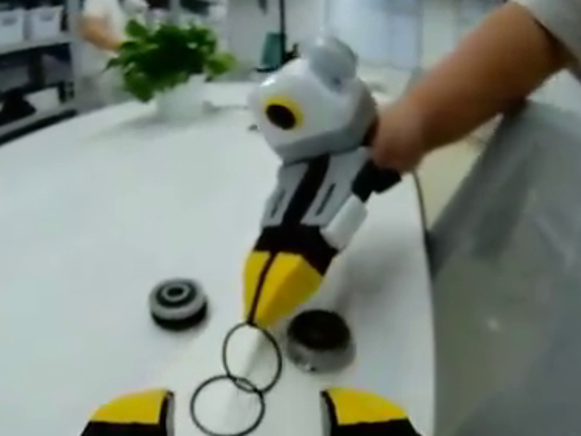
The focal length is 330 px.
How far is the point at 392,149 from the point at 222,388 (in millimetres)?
207

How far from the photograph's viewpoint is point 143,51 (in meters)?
0.715

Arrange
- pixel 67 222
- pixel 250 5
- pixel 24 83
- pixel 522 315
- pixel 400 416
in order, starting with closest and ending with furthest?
pixel 400 416, pixel 522 315, pixel 67 222, pixel 24 83, pixel 250 5

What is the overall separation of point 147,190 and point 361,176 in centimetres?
32.6

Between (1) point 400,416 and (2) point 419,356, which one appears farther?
(2) point 419,356

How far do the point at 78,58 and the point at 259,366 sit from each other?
8.660 feet

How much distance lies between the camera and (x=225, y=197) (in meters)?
0.407

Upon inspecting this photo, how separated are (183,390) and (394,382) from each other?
13.2 cm

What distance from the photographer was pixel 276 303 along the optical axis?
190mm

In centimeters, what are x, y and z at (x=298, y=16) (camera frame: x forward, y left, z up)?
(455.1, -22.9, 319.4)

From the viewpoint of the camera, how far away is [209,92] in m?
1.463

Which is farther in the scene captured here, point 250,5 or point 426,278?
point 250,5

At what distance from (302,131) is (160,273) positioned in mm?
169

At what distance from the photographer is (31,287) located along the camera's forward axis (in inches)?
8.99

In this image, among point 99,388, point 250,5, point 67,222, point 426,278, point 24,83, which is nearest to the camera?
point 99,388

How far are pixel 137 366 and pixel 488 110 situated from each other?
36.2 centimetres

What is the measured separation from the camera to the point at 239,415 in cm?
16.0

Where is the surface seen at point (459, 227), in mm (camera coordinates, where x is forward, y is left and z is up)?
(325, -184, -7)

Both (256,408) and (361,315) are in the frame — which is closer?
(256,408)

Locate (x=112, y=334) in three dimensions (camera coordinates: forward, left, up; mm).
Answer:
(200, 125, -83)

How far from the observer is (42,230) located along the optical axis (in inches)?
12.50

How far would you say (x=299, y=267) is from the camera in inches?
7.51

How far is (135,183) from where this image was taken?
445mm
